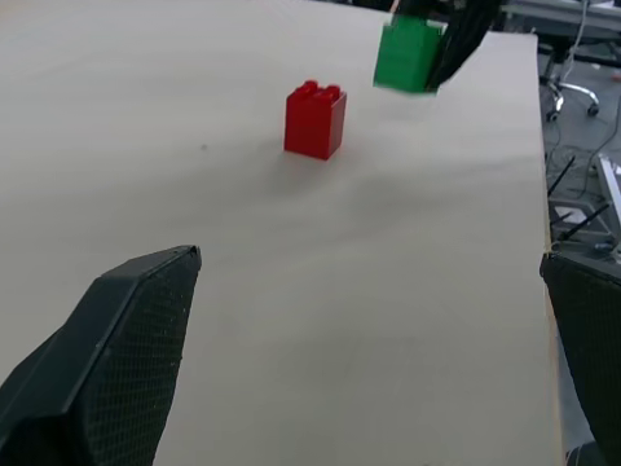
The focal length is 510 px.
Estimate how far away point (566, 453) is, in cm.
17.0
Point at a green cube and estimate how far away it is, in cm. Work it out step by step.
Pixel: (409, 44)
Endpoints: (400, 90), (415, 18)
Span in the image = sqrt((415 - 400)^2 + (90 - 18)^2) = 74 px
True span ≈ 4.4 cm
Distance = focal length * true span / span in the image = 510 * 4.4 / 74 = 30.3 cm
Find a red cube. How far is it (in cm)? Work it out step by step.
Pixel: (315, 117)
Endpoints: (309, 156), (319, 85)
Span in the image = sqrt((319 - 309)^2 + (156 - 85)^2) = 72 px
True span ≈ 4.6 cm
Distance = focal length * true span / span in the image = 510 * 4.6 / 72 = 32.6 cm
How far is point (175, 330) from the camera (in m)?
0.09
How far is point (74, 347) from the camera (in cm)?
6.4
